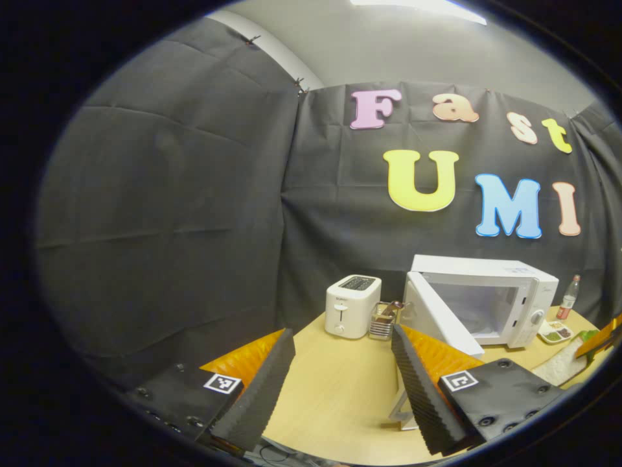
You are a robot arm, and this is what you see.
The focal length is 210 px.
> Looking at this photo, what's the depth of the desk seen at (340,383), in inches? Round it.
13 in
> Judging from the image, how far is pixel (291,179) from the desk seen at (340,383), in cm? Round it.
99 cm
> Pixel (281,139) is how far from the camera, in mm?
982 mm
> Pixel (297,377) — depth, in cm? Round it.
36 cm
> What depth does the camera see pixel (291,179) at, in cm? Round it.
104 cm
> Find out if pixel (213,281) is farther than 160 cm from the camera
no
